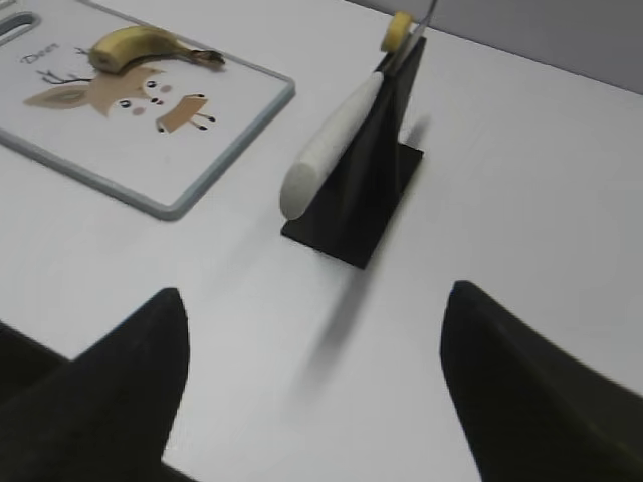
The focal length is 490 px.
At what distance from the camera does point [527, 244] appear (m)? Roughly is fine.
Around 0.44m.
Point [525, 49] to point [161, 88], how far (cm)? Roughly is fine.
45cm or so.
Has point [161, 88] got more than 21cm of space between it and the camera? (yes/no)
Yes
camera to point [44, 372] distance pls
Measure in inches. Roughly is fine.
Looks like 13in.
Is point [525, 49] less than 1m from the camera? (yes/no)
Yes
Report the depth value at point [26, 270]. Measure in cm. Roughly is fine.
It's roughly 37cm from the lens.
